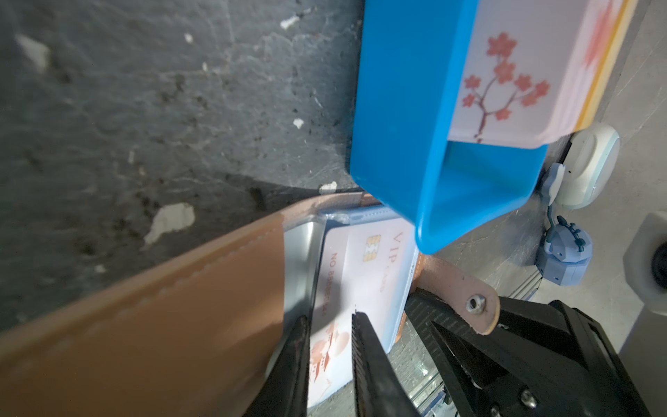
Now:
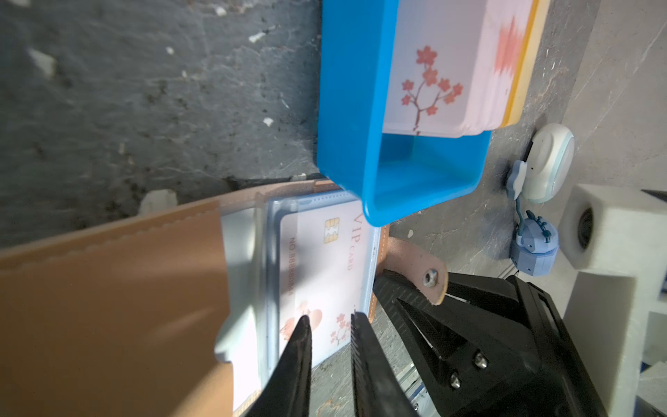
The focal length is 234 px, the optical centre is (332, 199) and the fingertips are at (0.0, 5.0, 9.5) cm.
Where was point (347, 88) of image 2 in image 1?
[397, 84]
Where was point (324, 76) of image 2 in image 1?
[365, 69]
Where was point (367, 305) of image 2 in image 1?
[397, 325]
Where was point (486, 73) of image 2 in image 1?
[576, 68]
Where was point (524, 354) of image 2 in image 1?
[584, 401]
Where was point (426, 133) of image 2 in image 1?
[490, 142]
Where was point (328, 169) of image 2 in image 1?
[364, 179]
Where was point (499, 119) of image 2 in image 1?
[574, 122]
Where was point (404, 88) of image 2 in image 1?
[467, 86]
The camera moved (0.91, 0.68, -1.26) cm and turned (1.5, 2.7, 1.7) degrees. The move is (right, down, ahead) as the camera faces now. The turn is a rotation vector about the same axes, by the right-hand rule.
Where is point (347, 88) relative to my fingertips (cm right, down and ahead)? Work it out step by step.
Match in image 1: (397, 84)
Lens distortion: small
Without the rotation = (397, 84) rotated by (-1.5, -2.7, -1.7) degrees = (381, 91)
Parallax in x = 381 - 347 = 34 px
Pixels from centre = 381 - 332 = 49 px
Depth = (focal length * move right - pixels from centre * move ahead) / parallax = (234 * 0.91 - 49 * (-1.26)) / 34 = (212.94 - (-61.74)) / 34 = 274.68 / 34 = 8.1 cm
Right of the camera ≈ 0.5 cm
Down from the camera ≈ -3.6 cm
From the fingertips = (right, down, depth) - fingertips = (0.5, -3.6, 8.1) - (0.0, 5.0, 9.5) = (0.5, -8.6, -1.4) cm
Between the fingers? no
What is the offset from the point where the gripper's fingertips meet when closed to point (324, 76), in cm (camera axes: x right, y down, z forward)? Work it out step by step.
Match in image 1: (365, 69)
Lens distortion: small
Without the rotation = (365, 69) rotated by (-1.5, -2.7, -1.7) degrees = (350, 77)
Parallax in x = 350 - 324 = 26 px
Pixels from centre = 350 - 332 = 18 px
Depth = (focal length * move right - pixels from centre * move ahead) / parallax = (234 * 0.91 - 18 * (-1.26)) / 26 = (212.94 - (-22.68)) / 26 = 235.62 / 26 = 9.1 cm
Right of the camera ≈ -0.3 cm
Down from the camera ≈ -4.5 cm
From the fingertips = (right, down, depth) - fingertips = (-0.3, -4.5, 9.1) - (0.0, 5.0, 9.5) = (-0.3, -9.5, -0.4) cm
Between the fingers? no
